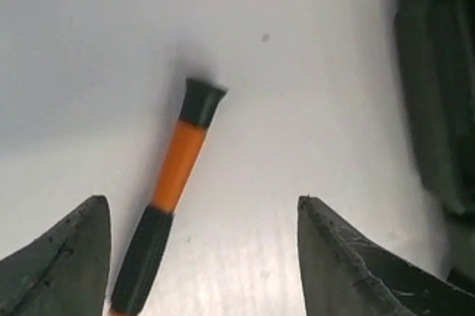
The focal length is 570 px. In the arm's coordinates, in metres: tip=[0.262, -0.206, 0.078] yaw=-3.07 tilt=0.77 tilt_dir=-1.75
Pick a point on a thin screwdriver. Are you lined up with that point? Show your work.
Thin screwdriver: at (163, 205)
Where the gripper would land if lowered straight down: (167, 171)
Error right in the image: about -0.002 m
Error up in the image: about -0.013 m
Image right, in the arm's axes = (cos(yaw), sin(yaw)) = (cos(-3.07), sin(-3.07)) = (-0.997, -0.072)
Image up, in the arm's axes = (-sin(yaw), cos(yaw)) = (0.072, -0.997)
Move = error right * image right + error up * image up = -0.002 * (-0.997, -0.072) + (-0.013) * (0.072, -0.997) = (0.001, 0.013) m
New position = tip + move = (0.262, -0.206) + (0.001, 0.013) = (0.263, -0.193) m
Distance to move = sqrt(0.001^2 + 0.013^2) = 0.013 m
Lined up (within 0.02 m)? 0.013 < 0.02, so yes
